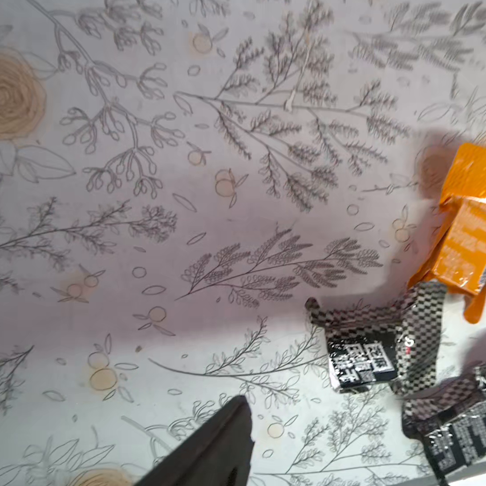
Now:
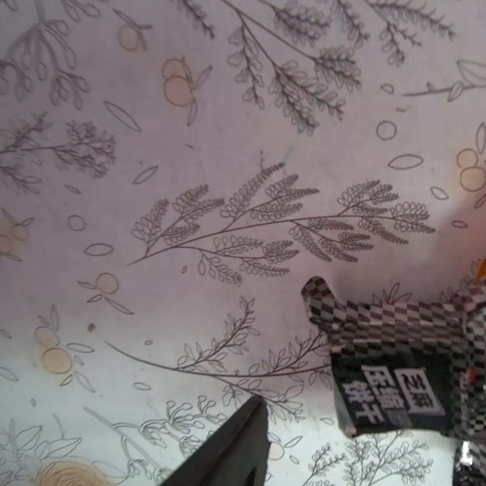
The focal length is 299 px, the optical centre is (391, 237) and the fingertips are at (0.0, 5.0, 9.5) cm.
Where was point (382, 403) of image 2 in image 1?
[357, 368]
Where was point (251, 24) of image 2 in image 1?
[274, 152]
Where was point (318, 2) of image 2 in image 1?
[314, 143]
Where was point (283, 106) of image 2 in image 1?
[291, 196]
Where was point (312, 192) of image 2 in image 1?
[308, 245]
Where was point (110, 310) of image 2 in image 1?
[156, 334]
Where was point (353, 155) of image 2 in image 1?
[333, 224]
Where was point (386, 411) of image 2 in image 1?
[359, 372]
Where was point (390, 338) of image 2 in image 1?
[361, 326]
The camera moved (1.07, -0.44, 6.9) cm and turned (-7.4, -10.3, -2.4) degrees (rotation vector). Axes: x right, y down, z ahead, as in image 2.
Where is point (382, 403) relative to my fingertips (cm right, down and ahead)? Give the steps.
Same point in image 1: (357, 368)
Lens distortion: small
With the camera's turn undone = (357, 368) rotated by (7.4, 10.3, 2.4) degrees = (407, 323)
Shift in y = 323 - 403 = -80 px
Pixels from centre = 323 - 237 = 86 px
Depth = (focal length * move down - pixels from centre * move ahead) / shift = (299 * (-0.44) - 86 * 6.9) / (-80) = (-131.56 - 593.4) / (-80) = -724.96 / (-80) = 9.1 cm
Right of the camera: about -0.3 cm
Down from the camera: about 4.7 cm
Offset = (right, down, depth) - fingertips = (-0.3, 4.7, 9.1) - (0.0, 5.0, 9.5) = (-0.3, -0.3, -0.4) cm
Between the fingers? yes
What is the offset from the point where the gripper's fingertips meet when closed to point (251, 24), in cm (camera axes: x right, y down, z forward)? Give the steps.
Same point in image 1: (274, 152)
Lens distortion: small
With the camera's turn undone = (274, 152) rotated by (7.4, 10.3, 2.4) degrees = (333, 110)
Shift in y = 110 - 24 = 86 px
Pixels from centre = 110 - 237 = -127 px
Depth = (focal length * move down - pixels from centre * move ahead) / shift = (299 * (-0.44) - (-127) * 6.9) / 86 = (-131.56 - (-876.3)) / 86 = 744.74 / 86 = 8.7 cm
Right of the camera: about -4.1 cm
Down from the camera: about -5.8 cm
Offset = (right, down, depth) - fingertips = (-4.1, -5.8, 8.7) - (0.0, 5.0, 9.5) = (-4.1, -10.8, -0.8) cm
Between the fingers? no
